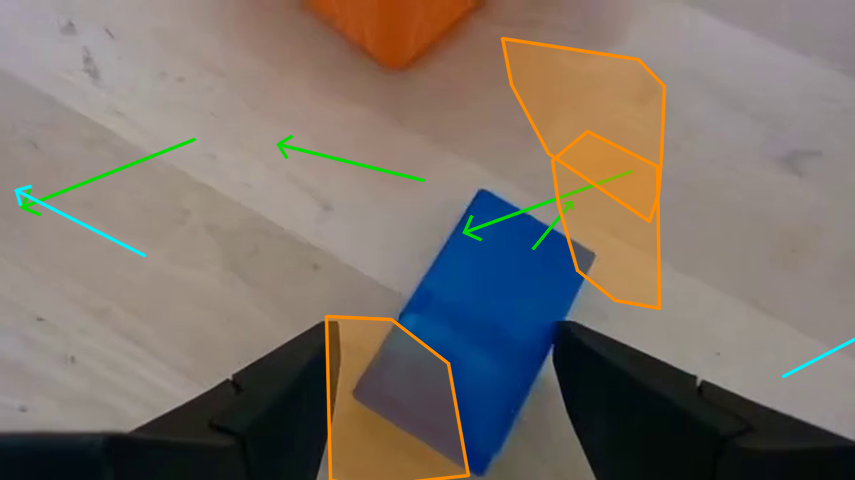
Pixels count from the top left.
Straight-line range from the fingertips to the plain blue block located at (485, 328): 0.4 in.
